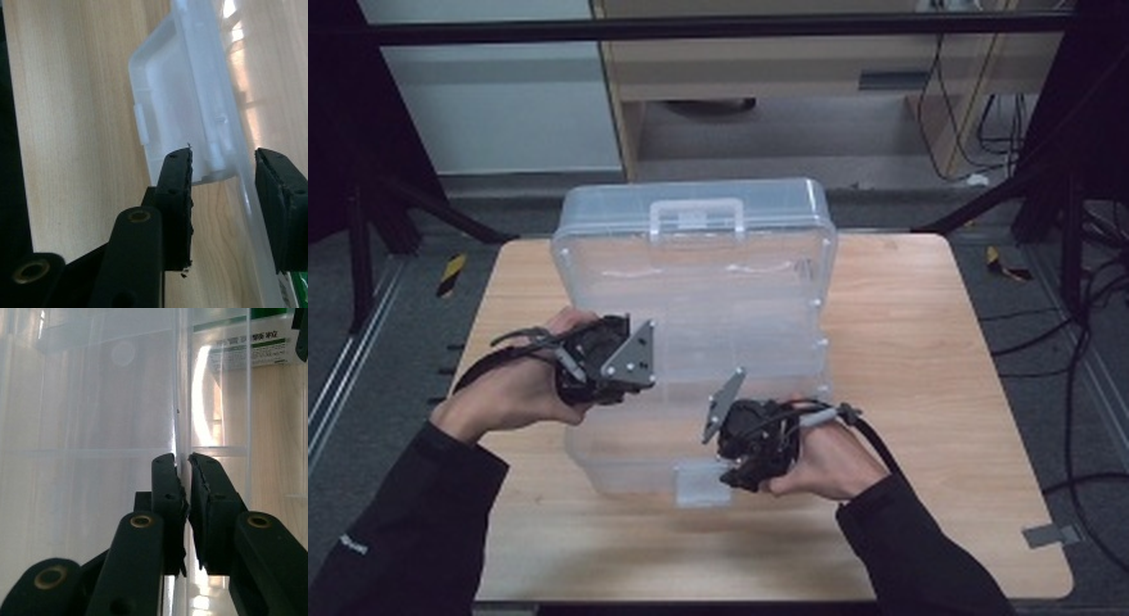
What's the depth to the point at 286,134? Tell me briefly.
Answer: Estimated at 17.2cm.
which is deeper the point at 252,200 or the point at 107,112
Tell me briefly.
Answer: The point at 107,112 sits farther back.
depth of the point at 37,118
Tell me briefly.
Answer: About 19.9cm from the camera.
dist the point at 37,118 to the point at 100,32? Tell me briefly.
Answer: It comes to 7.2cm.
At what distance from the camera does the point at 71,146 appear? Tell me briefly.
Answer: I'd estimate 19.3cm.
